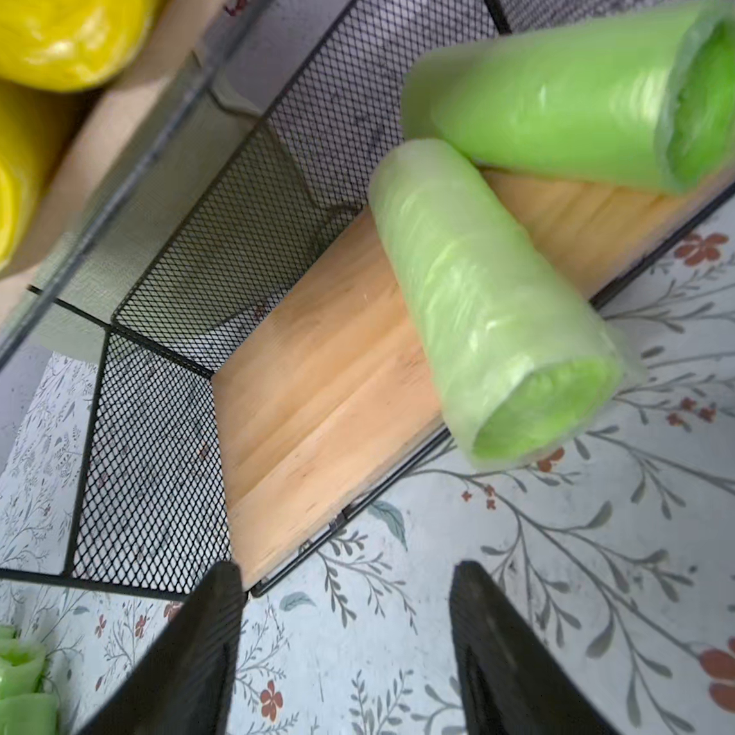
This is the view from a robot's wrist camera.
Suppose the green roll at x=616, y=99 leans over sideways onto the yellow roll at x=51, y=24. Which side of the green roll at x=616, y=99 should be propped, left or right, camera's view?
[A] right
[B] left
B
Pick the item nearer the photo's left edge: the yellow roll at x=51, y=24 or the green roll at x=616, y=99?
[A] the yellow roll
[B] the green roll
A
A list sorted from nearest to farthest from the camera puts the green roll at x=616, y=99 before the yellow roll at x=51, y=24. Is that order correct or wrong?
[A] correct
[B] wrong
B
